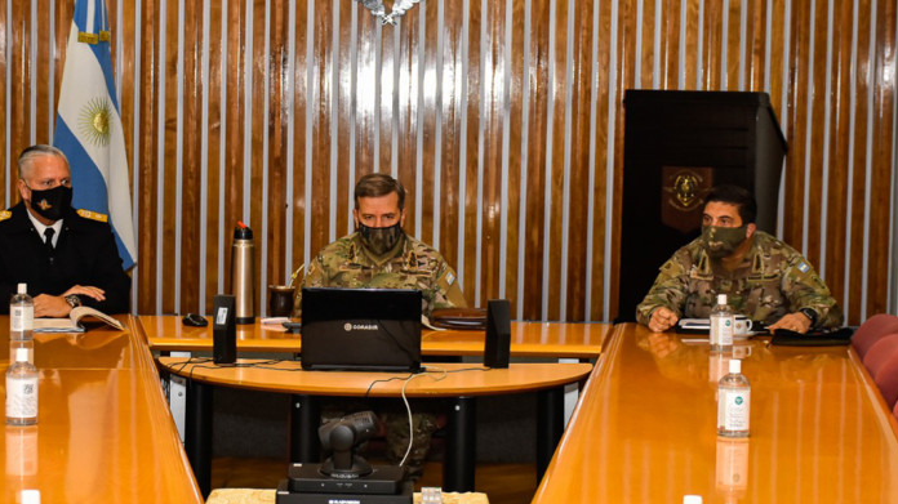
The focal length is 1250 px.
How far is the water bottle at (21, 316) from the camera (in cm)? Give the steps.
Edges: (20, 282), (22, 342)
Physical size ≈ 20.4 cm
Size in pixels = √((22 − 20)² + (342 − 282)²) = 60 px
Distance from the camera = focal length × physical size / size in pixels = 1250 × 20.4 / 60 = 425.0 cm
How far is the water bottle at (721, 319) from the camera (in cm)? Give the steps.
Edges: (722, 293), (721, 352)
Physical size ≈ 20.3 cm
Size in pixels = √((722 − 721)² + (352 − 293)²) = 59 px
Distance from the camera = focal length × physical size / size in pixels = 1250 × 20.3 / 59 = 430.1 cm
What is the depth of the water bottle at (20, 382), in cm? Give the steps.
Edges: (22, 347), (22, 426)
Physical size ≈ 17.3 cm
Size in pixels = 426 − 347 = 79 px
Distance from the camera = focal length × physical size / size in pixels = 1250 × 17.3 / 79 = 273.7 cm
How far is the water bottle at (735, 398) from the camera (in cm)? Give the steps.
Edges: (734, 358), (733, 438)
Physical size ≈ 17.4 cm
Size in pixels = √((734 − 733)² + (438 − 358)²) = 80 px
Distance from the camera = focal length × physical size / size in pixels = 1250 × 17.4 / 80 = 271.9 cm
